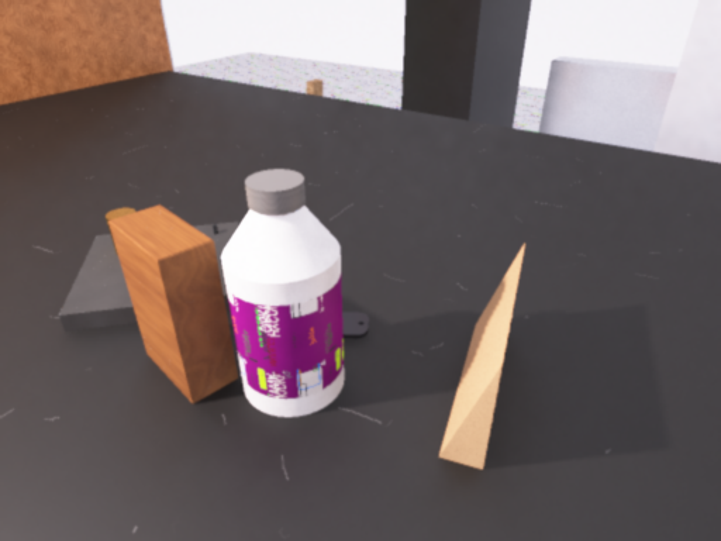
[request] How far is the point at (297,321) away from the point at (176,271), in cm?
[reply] 7
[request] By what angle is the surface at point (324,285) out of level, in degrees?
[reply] 90
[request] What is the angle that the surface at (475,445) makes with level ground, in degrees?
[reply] 90
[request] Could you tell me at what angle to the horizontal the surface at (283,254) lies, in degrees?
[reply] 54
